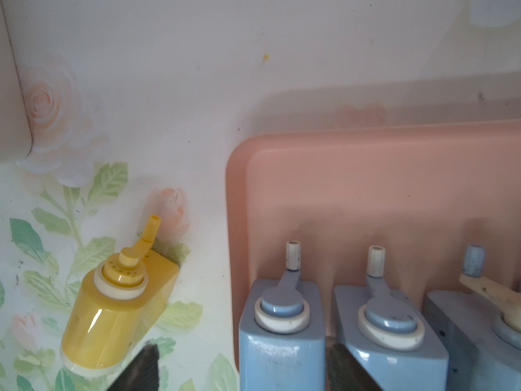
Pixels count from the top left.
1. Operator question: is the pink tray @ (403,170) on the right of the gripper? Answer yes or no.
yes
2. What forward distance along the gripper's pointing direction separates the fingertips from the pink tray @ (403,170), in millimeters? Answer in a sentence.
Along the tool axis, the pink tray @ (403,170) sits beyond the tool tip by 126 mm.
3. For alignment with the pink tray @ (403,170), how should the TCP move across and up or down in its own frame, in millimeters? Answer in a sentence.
The alignment correction needed for the pink tray @ (403,170) in the end effector's frame is 119 mm right and 20 mm up.
